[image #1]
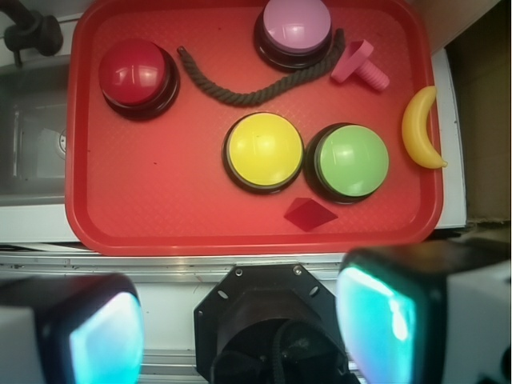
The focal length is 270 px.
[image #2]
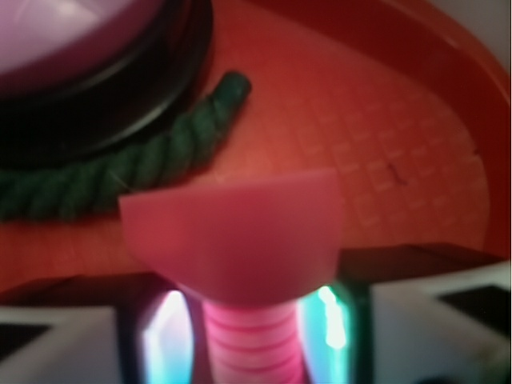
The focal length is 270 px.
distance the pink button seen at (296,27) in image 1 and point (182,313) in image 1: 325 mm
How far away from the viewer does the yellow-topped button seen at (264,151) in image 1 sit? 262 mm
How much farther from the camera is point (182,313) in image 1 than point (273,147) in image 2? 214 mm
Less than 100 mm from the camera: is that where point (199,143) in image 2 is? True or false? True
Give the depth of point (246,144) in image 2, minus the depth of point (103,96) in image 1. -222 mm
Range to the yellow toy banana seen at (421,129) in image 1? 265 mm
